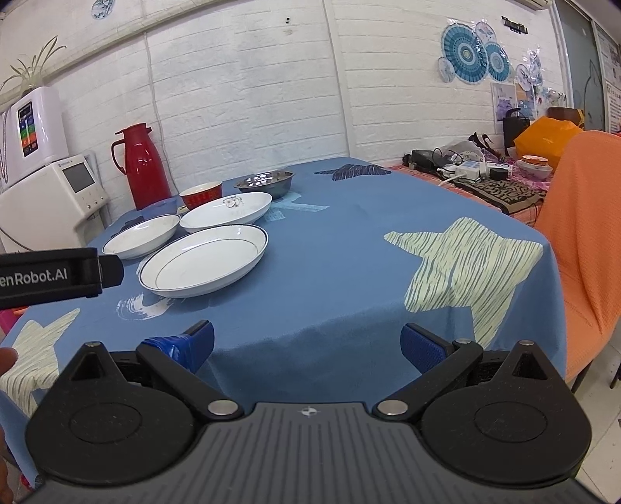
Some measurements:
Looking at this photo, what's the depth of pixel (473, 190)? A rough figure will do.
747mm
Looking at this photo, what's the depth of pixel (250, 143)? A rough figure will do.
986mm
Looking at this photo, what's the depth of pixel (380, 368)? A rough figure will do.
259mm
Looking at this photo, what's the depth of pixel (461, 437)? A rough figure will do.
43mm
Looking at this photo, what's the depth of pixel (318, 379)? A rough figure will do.
250mm
Looking at this photo, what's the depth of pixel (248, 69)? A rough figure will do.
870mm
